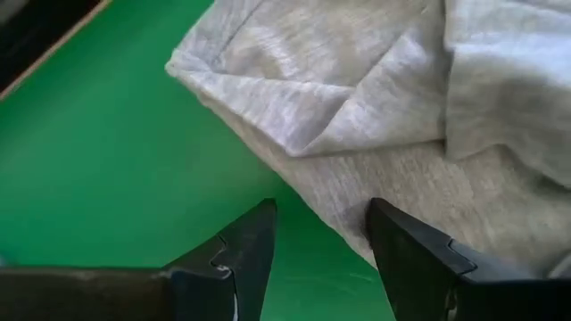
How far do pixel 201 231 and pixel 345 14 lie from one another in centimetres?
10.3

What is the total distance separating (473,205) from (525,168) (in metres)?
0.023

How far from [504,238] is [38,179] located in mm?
188

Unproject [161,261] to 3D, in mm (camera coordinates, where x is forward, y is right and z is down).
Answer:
(118, -52, 41)

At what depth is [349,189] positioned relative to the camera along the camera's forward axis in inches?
4.17

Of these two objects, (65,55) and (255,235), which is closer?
(255,235)

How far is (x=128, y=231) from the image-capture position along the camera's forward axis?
0.393 ft

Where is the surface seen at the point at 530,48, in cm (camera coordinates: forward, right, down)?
(9.5, 8.1, -3.8)

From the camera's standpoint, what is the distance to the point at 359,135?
0.332 ft

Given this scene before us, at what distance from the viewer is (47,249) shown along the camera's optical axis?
0.123 metres

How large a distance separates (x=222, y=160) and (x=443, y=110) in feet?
0.279

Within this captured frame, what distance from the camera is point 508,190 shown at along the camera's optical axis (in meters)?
0.104

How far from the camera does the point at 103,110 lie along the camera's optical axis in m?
0.121

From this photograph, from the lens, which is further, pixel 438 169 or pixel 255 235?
pixel 438 169

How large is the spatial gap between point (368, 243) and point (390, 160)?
0.105 ft

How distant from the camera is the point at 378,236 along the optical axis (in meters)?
0.092

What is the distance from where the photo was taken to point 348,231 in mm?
106

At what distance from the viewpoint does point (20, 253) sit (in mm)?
124

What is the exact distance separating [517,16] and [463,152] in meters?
0.049

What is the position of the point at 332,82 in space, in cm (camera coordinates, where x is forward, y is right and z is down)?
(11.0, 1.7, -3.1)

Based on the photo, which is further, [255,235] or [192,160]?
[192,160]
